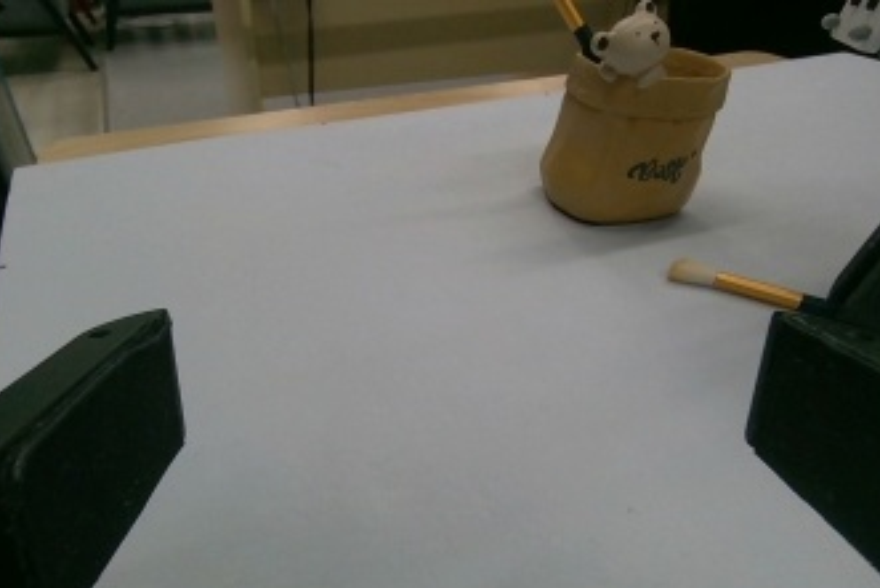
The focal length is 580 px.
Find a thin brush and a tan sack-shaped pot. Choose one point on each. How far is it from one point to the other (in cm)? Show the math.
Thin brush: pixel (687, 272), depth ≈ 27.1 cm
Tan sack-shaped pot: pixel (620, 160), depth ≈ 29.2 cm
Offset in the image plane ≈ 6.3 cm
Depth offset = 29.2 - 27.1 = 2.1 cm
Distance = √(offset in the image plane² + depth offset²) = √(6.3² + 2.1²) = 6.6 cm
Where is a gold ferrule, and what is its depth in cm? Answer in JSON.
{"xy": [769, 294], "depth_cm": 25.8}
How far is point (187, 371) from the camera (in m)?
0.224
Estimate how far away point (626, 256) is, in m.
0.292
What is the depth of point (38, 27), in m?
2.666
